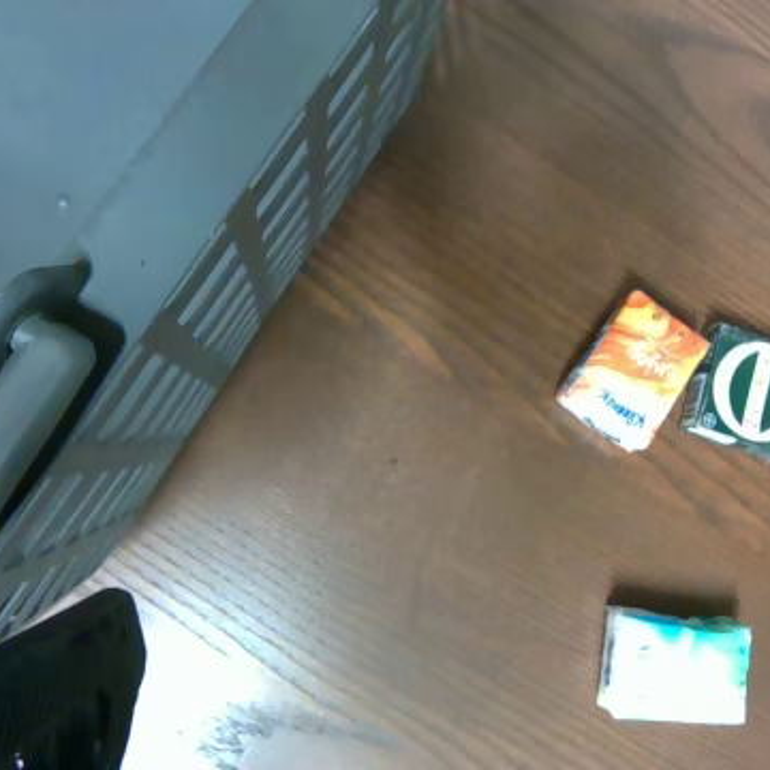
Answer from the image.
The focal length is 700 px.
With the gripper camera view in mind, would the orange packet be narrower than 80 millimetres? Yes or no?
Yes
The orange packet is the goal: which vertical direction on screen gets the grey basket at (279, 116) there?
Down
For the grey basket at (279, 116) to end up at the orange packet, does it shift right or left?
Right
